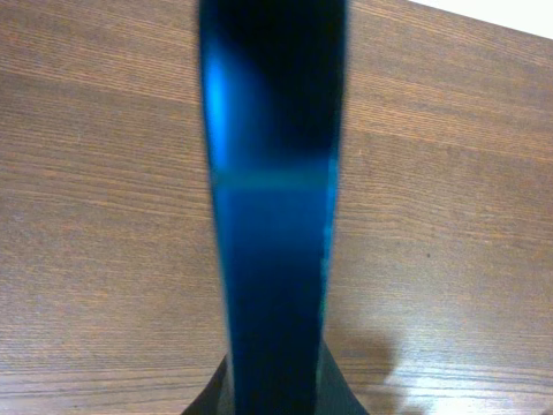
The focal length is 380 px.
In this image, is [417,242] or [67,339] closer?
[67,339]

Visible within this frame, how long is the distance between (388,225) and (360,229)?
0.033 m

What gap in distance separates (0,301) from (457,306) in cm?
43.7

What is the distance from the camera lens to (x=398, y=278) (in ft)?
1.271

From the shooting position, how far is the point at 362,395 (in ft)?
1.235

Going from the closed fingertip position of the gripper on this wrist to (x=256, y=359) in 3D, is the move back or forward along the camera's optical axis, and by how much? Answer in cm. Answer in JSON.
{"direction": "back", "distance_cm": 4.3}

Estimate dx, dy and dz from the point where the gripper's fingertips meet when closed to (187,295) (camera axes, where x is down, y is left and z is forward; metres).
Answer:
(0.047, 0.084, 0.250)

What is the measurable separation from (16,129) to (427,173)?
15.35 inches

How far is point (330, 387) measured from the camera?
7.0 cm

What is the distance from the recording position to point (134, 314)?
1.101ft

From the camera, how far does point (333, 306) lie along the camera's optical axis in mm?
373

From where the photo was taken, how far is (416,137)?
1.297 feet

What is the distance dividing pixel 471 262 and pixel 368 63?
9.61 inches

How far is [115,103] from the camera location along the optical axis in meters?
0.336

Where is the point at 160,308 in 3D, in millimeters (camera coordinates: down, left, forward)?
(91, 104, 340)

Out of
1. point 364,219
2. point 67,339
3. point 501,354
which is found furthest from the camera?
point 501,354

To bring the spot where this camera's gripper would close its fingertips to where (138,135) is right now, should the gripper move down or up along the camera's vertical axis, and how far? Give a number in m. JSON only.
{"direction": "up", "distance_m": 0.098}

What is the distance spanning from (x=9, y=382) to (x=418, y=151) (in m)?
0.433

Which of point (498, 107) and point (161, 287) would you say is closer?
point (161, 287)

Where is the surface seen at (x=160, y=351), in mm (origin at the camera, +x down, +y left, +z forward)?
(129, 104, 339)

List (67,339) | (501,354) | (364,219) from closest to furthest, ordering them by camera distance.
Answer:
(67,339) → (364,219) → (501,354)

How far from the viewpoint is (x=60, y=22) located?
32.8 cm

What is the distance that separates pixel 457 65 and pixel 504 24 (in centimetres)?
8.2

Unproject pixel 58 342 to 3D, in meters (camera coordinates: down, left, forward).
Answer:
(0.115, 0.185, 0.323)

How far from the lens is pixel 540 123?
0.429m

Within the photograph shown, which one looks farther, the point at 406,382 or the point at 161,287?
the point at 406,382

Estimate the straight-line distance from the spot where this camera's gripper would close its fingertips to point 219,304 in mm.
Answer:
267
